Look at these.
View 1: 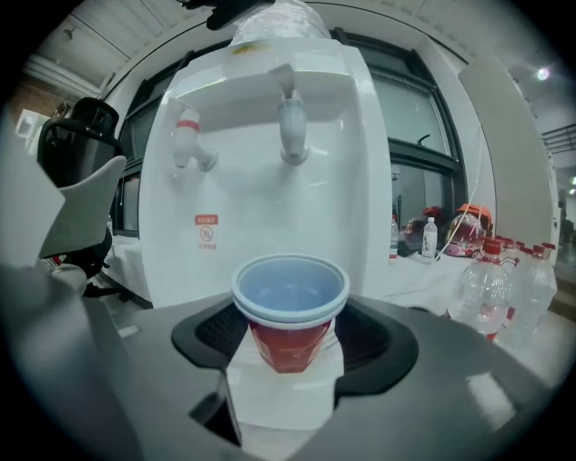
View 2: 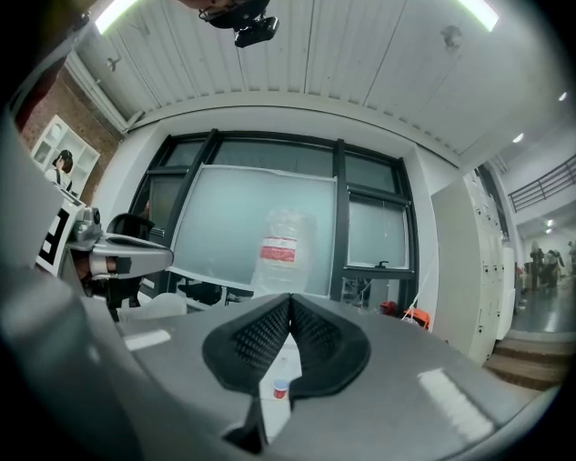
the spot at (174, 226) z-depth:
1213 millimetres.
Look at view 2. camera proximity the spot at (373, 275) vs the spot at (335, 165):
The spot at (373, 275).
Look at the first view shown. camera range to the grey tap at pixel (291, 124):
93 millimetres.
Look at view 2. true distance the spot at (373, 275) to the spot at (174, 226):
2051 millimetres.
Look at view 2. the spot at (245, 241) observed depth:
1249 millimetres.
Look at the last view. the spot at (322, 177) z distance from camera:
1419 millimetres.
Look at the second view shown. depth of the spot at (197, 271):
1177 millimetres.
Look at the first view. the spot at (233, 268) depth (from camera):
155 millimetres.
